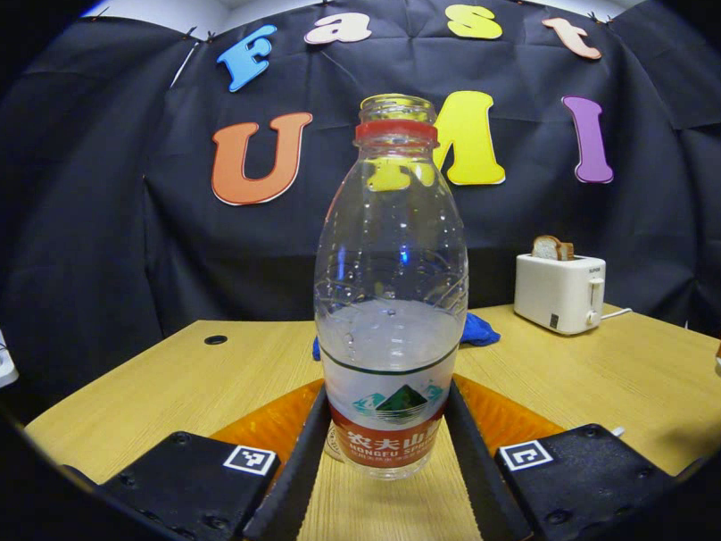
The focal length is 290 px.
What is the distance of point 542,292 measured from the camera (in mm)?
458

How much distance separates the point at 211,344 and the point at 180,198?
0.484 m

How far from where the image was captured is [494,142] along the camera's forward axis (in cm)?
57.8

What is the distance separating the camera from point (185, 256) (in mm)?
713

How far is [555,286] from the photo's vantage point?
419 millimetres

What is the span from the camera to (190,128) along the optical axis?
2.224 ft

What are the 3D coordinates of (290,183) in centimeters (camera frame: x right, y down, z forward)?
(-17.7, -24.1, 66.1)

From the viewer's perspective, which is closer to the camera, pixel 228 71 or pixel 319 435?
pixel 319 435

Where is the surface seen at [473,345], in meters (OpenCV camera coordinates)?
(0.195, 0.150, 0.456)

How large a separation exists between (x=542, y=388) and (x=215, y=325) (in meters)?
0.716

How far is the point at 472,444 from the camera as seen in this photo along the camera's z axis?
7.7 centimetres

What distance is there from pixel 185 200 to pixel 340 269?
811 millimetres

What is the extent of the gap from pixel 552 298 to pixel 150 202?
42.35 inches

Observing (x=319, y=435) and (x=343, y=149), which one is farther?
(x=343, y=149)

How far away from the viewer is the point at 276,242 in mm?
669

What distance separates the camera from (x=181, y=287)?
0.727 meters

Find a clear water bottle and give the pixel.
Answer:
(393,276)

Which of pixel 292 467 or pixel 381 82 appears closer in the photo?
pixel 292 467
